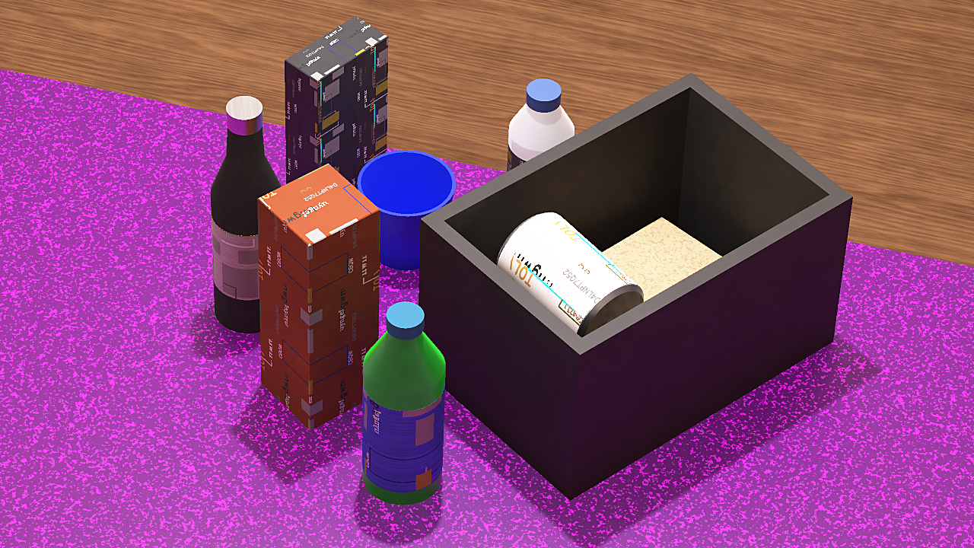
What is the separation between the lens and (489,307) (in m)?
2.86

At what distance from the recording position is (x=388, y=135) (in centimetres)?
434.7

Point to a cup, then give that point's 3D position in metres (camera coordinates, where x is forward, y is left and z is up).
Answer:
[405,200], at (3.115, 0.072, 0.065)

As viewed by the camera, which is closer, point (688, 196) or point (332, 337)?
point (332, 337)

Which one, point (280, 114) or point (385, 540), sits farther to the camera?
point (280, 114)

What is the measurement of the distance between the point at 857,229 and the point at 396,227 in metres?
1.32

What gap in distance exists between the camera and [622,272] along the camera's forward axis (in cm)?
289.1

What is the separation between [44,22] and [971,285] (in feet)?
5.69

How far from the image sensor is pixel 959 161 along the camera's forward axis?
171.00 inches

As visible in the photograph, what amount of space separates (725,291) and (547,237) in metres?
0.15

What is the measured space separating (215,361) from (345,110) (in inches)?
9.76

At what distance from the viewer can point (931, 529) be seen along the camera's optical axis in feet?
9.47

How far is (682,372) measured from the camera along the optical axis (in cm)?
290.1

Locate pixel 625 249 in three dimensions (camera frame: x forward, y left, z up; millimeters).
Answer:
(3026, -119, 21)

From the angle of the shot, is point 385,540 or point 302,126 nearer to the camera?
point 385,540

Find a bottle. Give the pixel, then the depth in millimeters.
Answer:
(240, 217), 2933 millimeters

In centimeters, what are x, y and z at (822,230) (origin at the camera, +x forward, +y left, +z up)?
(292.3, -27.9, 3.6)

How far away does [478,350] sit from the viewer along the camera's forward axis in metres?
2.91

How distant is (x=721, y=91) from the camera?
4.43m
